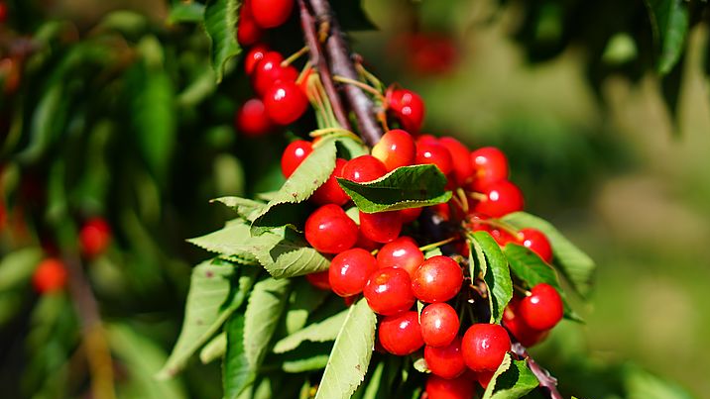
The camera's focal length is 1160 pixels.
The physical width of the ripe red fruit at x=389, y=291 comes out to 20 millimetres.
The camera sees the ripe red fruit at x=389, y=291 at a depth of 452 millimetres.
